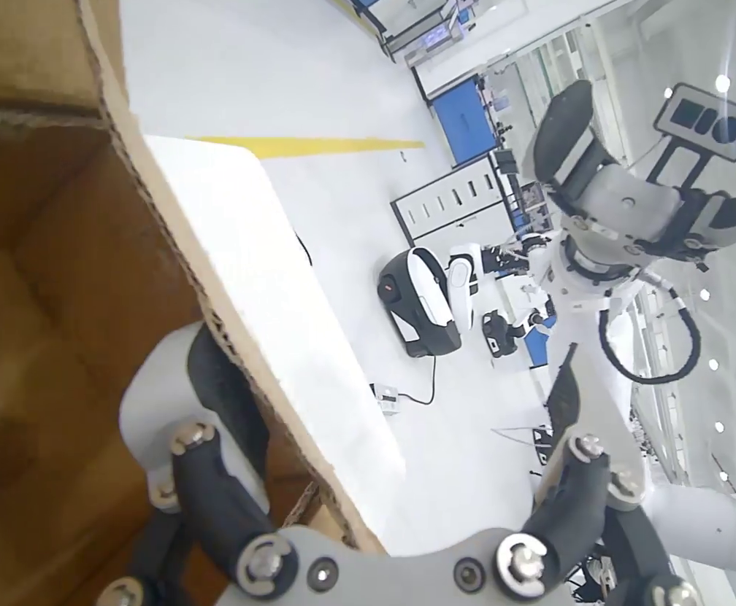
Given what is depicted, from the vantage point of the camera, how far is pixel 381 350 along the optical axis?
206.4 cm

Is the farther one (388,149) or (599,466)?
(388,149)

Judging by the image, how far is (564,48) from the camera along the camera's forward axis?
18.524ft

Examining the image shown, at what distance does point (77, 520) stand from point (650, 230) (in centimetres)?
42.3

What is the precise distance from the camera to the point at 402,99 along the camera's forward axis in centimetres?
482.7

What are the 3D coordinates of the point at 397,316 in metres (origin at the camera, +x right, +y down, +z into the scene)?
(0.194, 0.090, 2.239)

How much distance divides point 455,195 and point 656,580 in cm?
304.2

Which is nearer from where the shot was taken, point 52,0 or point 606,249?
point 52,0

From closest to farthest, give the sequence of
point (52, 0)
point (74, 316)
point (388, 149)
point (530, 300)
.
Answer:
point (52, 0)
point (74, 316)
point (388, 149)
point (530, 300)

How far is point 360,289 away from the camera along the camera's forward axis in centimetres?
210.7

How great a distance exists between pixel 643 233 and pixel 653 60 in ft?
26.206

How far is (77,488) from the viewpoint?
0.754 feet

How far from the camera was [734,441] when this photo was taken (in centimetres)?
588.3

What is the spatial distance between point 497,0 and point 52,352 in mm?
7035

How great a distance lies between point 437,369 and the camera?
286.3 cm

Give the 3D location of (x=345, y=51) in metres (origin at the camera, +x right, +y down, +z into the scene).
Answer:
(-0.212, -2.343, 3.361)

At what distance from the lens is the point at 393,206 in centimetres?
312.6

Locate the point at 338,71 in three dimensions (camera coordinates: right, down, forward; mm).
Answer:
(-249, -1934, 3017)

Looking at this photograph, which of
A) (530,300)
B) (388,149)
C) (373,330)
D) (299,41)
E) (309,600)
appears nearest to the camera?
(309,600)

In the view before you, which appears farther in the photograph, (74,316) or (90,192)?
(74,316)

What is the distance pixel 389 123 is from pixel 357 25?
3.999 ft

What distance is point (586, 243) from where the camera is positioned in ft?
0.879

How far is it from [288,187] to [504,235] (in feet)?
5.796
